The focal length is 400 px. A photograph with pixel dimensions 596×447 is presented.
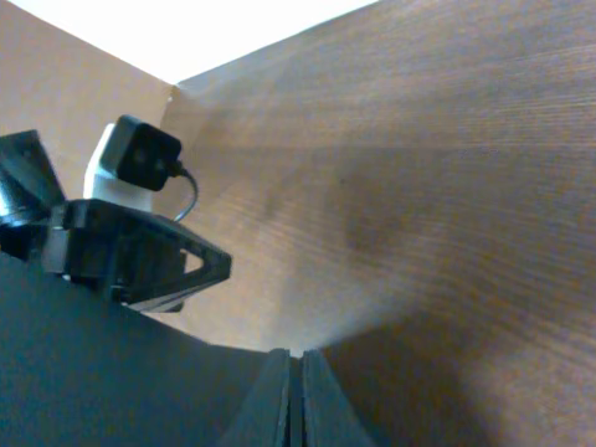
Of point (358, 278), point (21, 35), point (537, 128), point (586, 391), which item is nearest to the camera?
point (586, 391)

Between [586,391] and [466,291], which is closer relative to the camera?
[586,391]

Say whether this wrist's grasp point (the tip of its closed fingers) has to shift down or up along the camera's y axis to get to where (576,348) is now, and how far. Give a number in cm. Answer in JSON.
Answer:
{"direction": "down", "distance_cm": 2.3}

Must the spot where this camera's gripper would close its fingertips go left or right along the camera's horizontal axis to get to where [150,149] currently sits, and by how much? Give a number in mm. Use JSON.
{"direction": "left", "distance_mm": 102}

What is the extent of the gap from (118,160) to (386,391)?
23.0 cm

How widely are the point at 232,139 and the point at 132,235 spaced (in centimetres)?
31.7

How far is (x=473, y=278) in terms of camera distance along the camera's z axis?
0.758 feet

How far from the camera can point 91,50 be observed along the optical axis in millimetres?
801

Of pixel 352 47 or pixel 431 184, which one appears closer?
pixel 431 184

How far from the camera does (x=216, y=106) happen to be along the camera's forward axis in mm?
631

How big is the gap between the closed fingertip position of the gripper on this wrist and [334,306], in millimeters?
220

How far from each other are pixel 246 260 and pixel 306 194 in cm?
10.6

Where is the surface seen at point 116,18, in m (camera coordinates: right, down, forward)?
(-0.299, -0.337, 0.653)

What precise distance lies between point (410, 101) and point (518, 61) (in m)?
0.080

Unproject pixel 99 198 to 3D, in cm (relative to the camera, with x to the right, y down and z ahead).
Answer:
(-13.3, -1.7, 26.9)

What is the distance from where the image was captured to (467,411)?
0.213 meters

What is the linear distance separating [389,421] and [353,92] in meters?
0.270

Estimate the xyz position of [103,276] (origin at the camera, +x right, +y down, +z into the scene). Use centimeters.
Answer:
(-12.3, 3.3, 25.2)

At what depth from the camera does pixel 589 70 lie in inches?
8.37

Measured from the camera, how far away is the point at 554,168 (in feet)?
0.699

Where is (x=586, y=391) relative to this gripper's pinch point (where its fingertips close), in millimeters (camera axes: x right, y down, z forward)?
(128, 39, 81)

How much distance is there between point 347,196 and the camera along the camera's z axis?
0.336 m

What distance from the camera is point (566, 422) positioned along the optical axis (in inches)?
7.04

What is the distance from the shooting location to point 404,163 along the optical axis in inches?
11.65

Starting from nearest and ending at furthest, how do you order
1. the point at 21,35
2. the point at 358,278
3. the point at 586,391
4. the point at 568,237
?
1. the point at 586,391
2. the point at 568,237
3. the point at 358,278
4. the point at 21,35

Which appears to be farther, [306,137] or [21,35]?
[21,35]

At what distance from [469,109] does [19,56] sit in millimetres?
832
